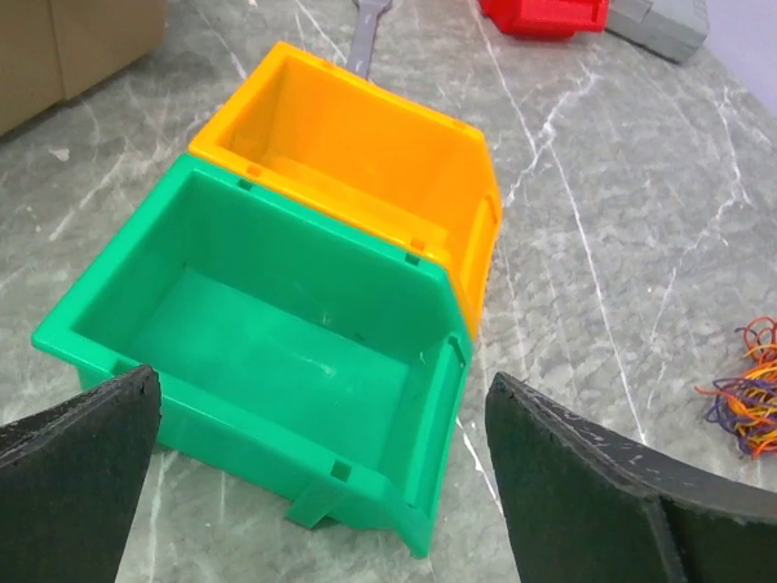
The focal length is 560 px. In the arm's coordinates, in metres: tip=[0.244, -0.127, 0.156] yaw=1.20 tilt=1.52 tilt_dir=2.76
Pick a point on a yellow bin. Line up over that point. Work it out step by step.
Yellow bin: pixel (371, 158)
Spot straight below the gripper: (249, 523)
Offset right in the picture ~ 0.051 m
Offset up in the picture ~ 0.232 m
Picture right, in the arm's axes = (cos(yaw), sin(yaw)) = (cos(1.20), sin(1.20)) = (0.362, 0.932)
Picture up, in the arm's axes = (-sin(yaw), cos(yaw)) = (-0.932, 0.362)
Move = offset right * picture right + offset up * picture up = 0.051 * (0.362, 0.932) + 0.232 * (-0.932, 0.362) = (-0.198, 0.132) m
Goal = tip + move = (0.244, -0.127) + (-0.198, 0.132) = (0.046, 0.005) m
Distance to move = sqrt((-0.198)**2 + 0.132**2) = 0.238 m
Lined up already (within 0.02 m)? 0.238 >= 0.02, so no
